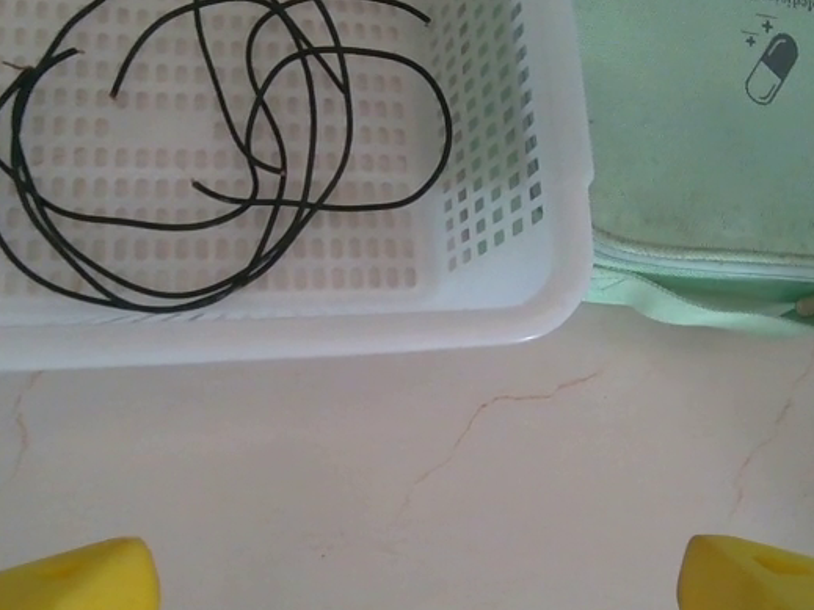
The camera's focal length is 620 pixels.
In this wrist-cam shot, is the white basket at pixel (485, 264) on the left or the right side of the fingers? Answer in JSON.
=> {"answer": "right"}
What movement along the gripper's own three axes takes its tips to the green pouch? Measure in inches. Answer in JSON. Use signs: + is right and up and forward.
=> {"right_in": 6.2, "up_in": 2.2, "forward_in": 9.6}
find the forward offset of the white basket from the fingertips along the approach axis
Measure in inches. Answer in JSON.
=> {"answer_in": 7.9}
